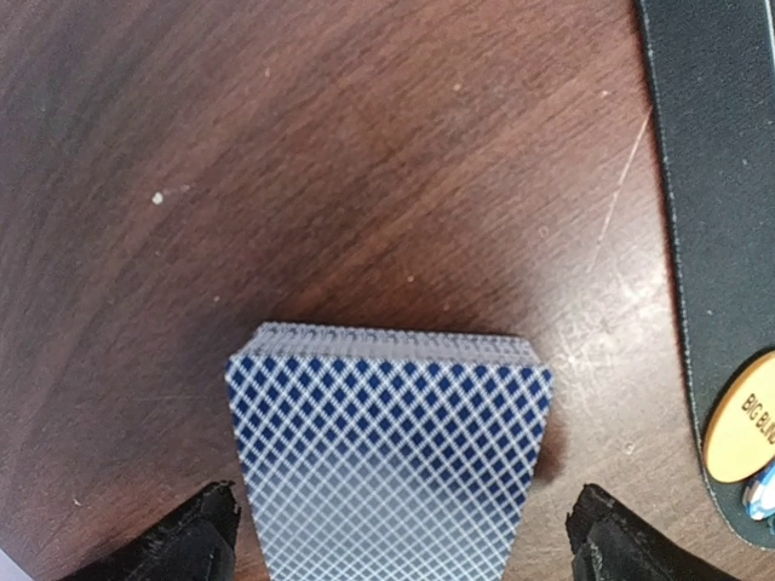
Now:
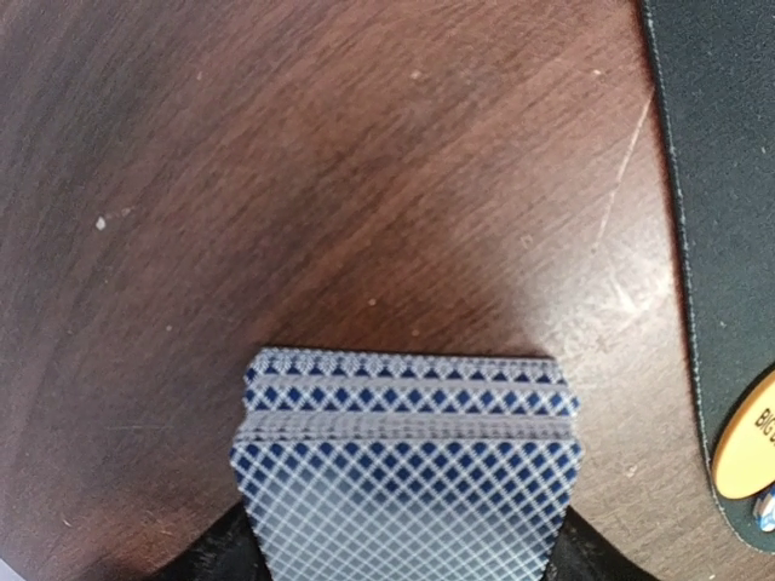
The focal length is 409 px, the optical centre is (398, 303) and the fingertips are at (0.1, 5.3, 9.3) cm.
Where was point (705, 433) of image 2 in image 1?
[696, 415]
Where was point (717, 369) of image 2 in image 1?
[706, 354]
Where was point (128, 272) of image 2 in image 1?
[182, 245]
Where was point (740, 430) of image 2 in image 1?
[728, 413]
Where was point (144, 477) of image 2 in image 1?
[169, 450]
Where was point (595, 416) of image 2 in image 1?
[598, 393]
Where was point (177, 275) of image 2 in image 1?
[231, 249]
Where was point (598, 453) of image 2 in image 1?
[600, 429]
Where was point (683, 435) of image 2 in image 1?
[676, 416]
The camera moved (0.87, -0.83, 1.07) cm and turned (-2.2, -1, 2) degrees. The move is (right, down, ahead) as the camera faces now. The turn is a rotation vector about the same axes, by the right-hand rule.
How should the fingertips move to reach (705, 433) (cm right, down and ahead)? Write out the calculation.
In image 1: (696, 415)
Lens distortion: too large to triangulate
Depth ≈ 8.3 cm
Right of the camera ≈ 8.1 cm
Down from the camera ≈ 3.4 cm
From the fingertips = (right, down, depth) − fingertips = (8.1, 3.4, 8.3) − (0.1, 5.3, 9.3) = (8.0, -1.9, -1.0) cm
Is that point where the fingertips would close? no
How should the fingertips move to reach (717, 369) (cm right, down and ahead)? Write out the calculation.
In image 1: (706, 354)
Lens distortion: too large to triangulate
Depth ≈ 7.6 cm
Right of the camera ≈ 7.6 cm
Down from the camera ≈ 1.6 cm
From the fingertips = (right, down, depth) − fingertips = (7.6, 1.6, 7.6) − (0.1, 5.3, 9.3) = (7.5, -3.7, -1.7) cm
Is that point where the fingertips would close? no
